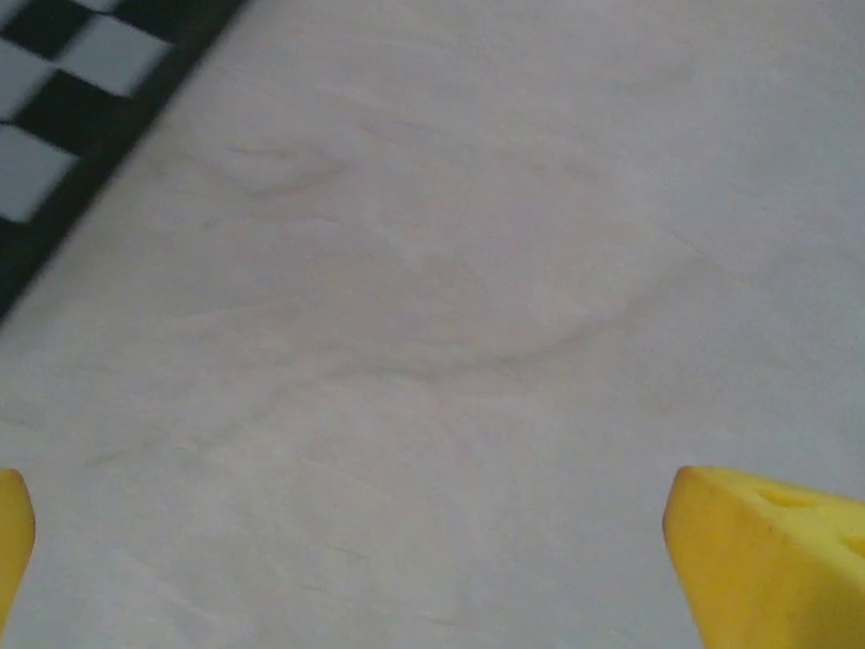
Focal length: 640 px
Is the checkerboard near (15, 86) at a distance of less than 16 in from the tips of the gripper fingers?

Yes

